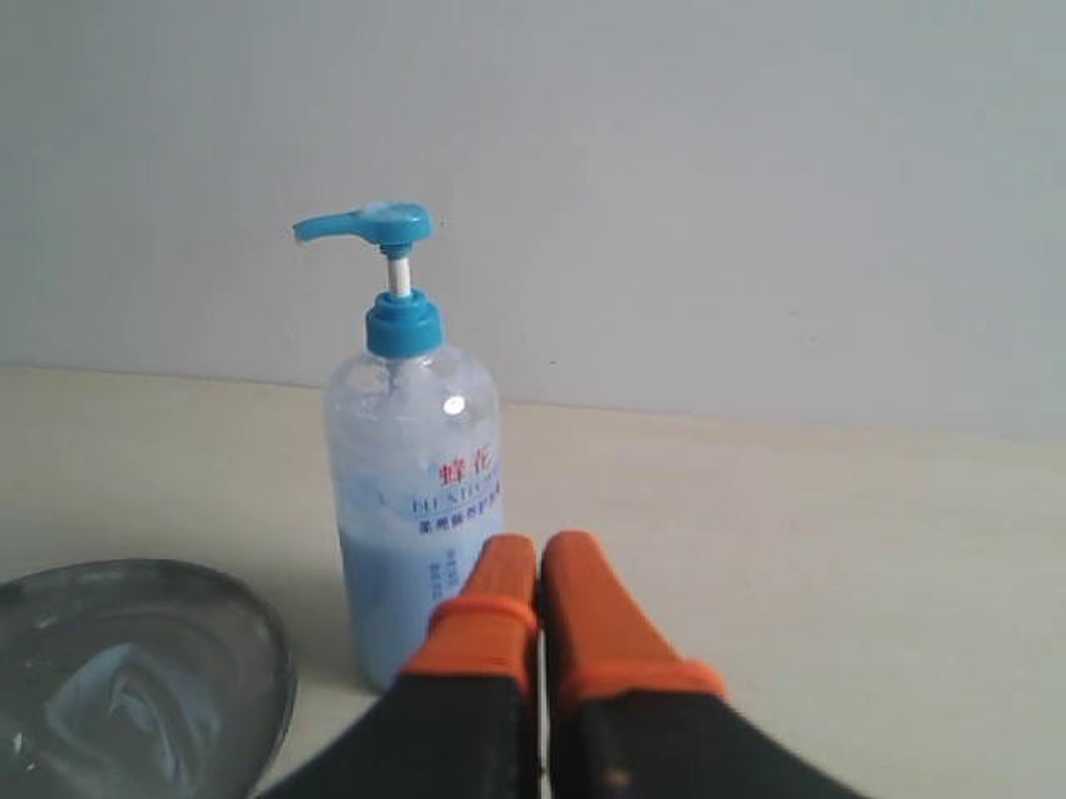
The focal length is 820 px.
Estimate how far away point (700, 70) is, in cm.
56.4
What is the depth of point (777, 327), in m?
0.643
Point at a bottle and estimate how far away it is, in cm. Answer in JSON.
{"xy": [412, 406], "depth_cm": 37.1}
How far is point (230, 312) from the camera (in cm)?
74.0
